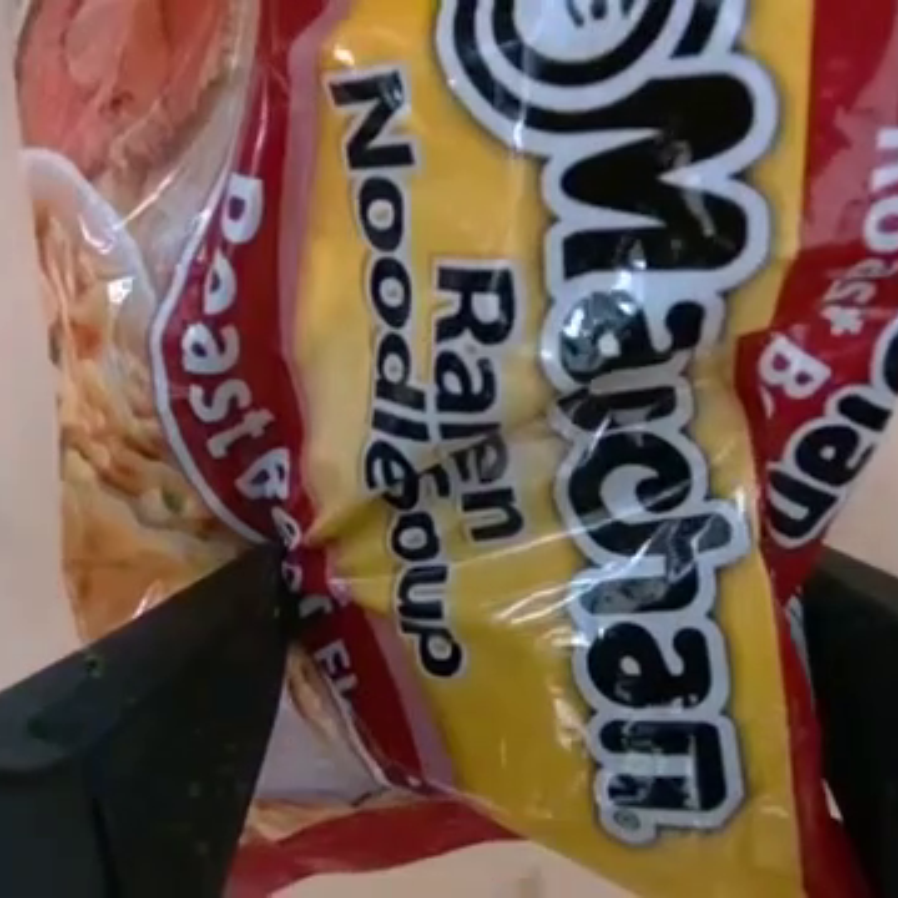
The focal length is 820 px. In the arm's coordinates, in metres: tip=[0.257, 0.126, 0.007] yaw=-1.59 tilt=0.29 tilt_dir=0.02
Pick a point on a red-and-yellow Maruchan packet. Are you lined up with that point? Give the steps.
Red-and-yellow Maruchan packet: at (527, 375)
Going straight down, the gripper lands at: (528, 583)
Error right in the picture ≈ -0.003 m
Error up in the picture ≈ 0.027 m
Picture right, in the arm's axes = (cos(yaw), sin(yaw)) = (cos(-1.59), sin(-1.59)) = (-0.019, -1.000)
Picture up, in the arm's axes = (-sin(yaw), cos(yaw)) = (1.000, -0.019)
Move = error right × picture right + error up × picture up = -0.003 × (-0.019, -1.000) + 0.027 × (1.000, -0.019) = (0.027, 0.002) m
Goal = tip + move = (0.257, 0.126) + (0.027, 0.002) = (0.284, 0.128) m
Distance to move = √(0.027² + 0.002²) = 0.027 m
Lined up (within 0.02 m)? 0.027 ≥ 0.02, so no
